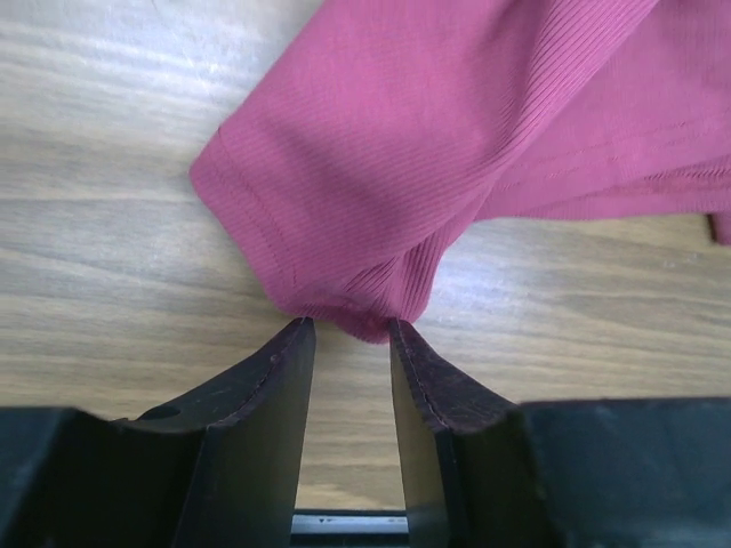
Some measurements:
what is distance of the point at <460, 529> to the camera 0.062 metres
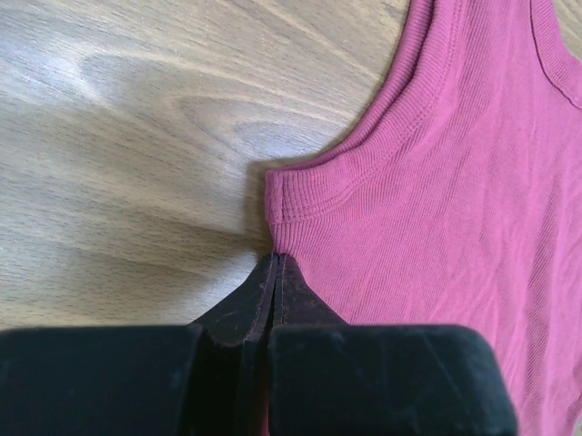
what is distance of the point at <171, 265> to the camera 0.151 metres
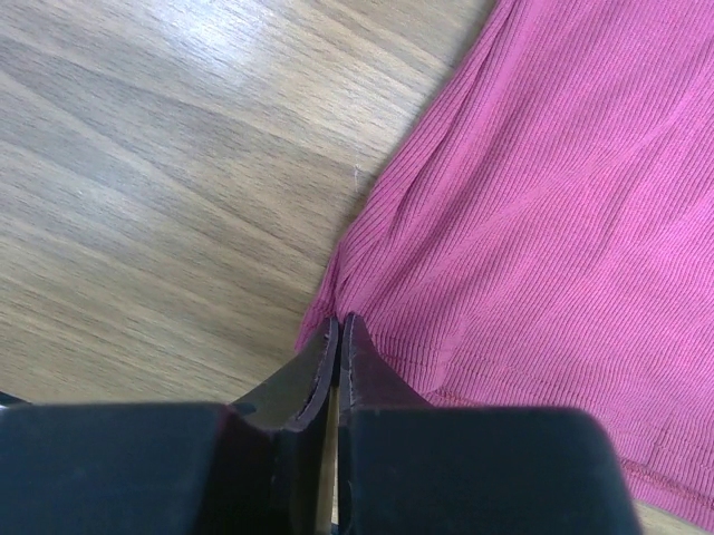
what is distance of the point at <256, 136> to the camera 0.138 metres
